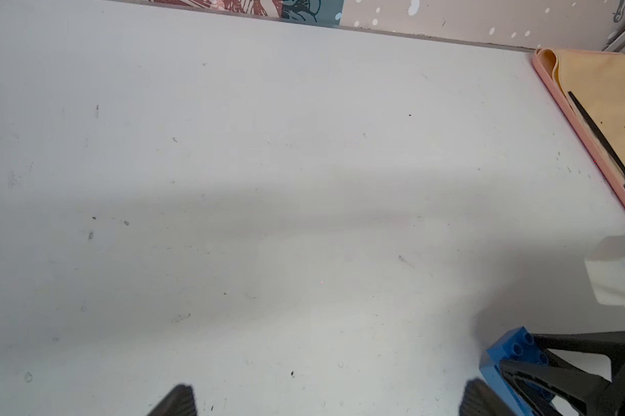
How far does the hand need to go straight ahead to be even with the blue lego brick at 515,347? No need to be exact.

124 mm.

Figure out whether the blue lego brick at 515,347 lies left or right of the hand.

Right.

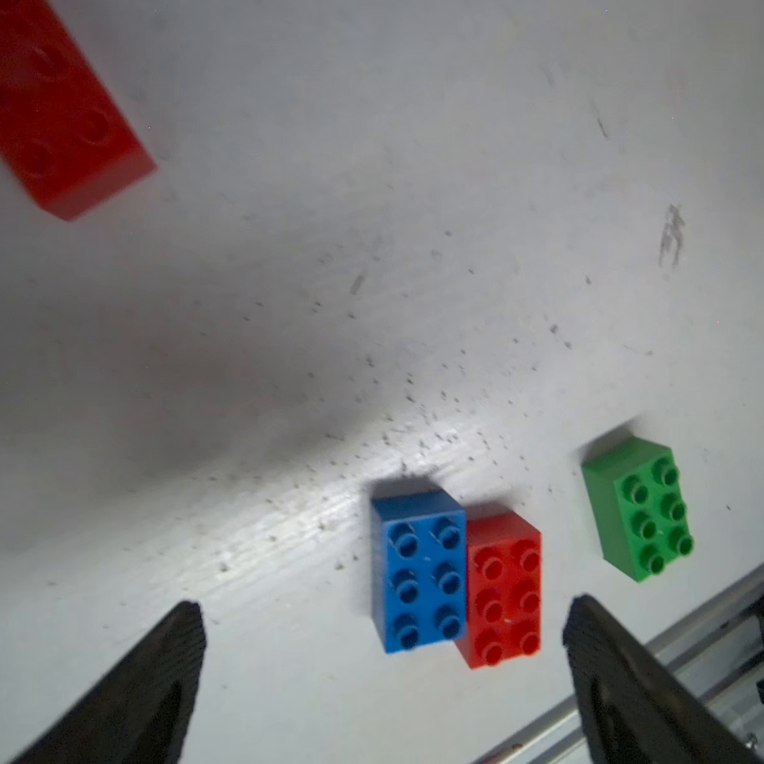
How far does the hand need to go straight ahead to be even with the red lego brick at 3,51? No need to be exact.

70 mm.

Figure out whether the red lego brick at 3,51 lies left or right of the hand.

Left.

